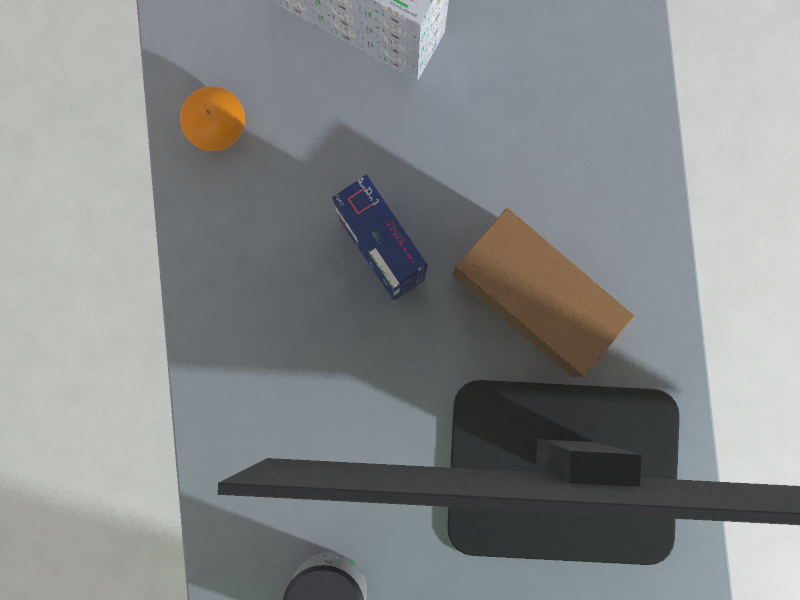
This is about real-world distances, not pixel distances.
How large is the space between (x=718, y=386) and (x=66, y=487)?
1.075 m

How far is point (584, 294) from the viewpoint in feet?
4.267

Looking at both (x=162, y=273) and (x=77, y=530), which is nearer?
(x=162, y=273)

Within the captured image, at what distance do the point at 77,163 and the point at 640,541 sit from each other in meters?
1.315

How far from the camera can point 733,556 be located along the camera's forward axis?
7.511 ft

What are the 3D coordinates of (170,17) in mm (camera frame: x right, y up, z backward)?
(-229, 281, -1407)

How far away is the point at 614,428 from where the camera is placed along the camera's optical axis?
137.0cm

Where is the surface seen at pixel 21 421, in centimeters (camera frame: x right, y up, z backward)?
(-61.7, -19.8, -230.3)

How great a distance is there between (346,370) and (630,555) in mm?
328

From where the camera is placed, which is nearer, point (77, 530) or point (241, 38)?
point (241, 38)

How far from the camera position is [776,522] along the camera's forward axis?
0.922 metres

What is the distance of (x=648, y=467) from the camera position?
1368 mm

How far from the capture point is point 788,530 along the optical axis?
2292mm

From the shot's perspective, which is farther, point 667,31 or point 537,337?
point 667,31

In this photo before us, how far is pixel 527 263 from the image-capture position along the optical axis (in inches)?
51.27

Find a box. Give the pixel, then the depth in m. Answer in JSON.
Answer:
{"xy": [542, 294], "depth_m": 1.301}

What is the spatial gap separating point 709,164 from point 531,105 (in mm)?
1005

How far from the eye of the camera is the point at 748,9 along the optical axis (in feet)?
7.703
